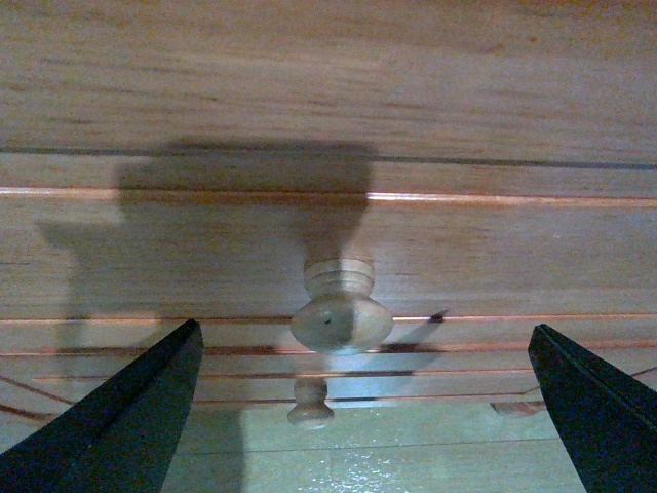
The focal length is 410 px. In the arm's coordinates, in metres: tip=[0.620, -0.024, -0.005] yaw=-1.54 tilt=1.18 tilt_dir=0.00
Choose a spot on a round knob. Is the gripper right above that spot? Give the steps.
Round knob: pixel (343, 323)
Where the gripper would land: (364, 338)
Gap right in the image ≈ -0.007 m
Gap up in the image ≈ -0.002 m
Image right, in the arm's axes = (cos(yaw), sin(yaw)) = (cos(-1.54), sin(-1.54)) = (0.031, -1.000)
Image up, in the arm's axes = (-sin(yaw), cos(yaw)) = (1.000, 0.031)
Move = gap right × image right + gap up × image up = -0.007 × (0.031, -1.000) + (-0.002) × (1.000, 0.031) = (-0.002, 0.007) m
Target = tip + move = (0.620, -0.024) + (-0.002, 0.007) = (0.618, -0.017) m
Length of the move = √((-0.002)² + 0.007²) = 0.007 m
Lined up (within 0.02 m)? 0.007 < 0.02, so yes
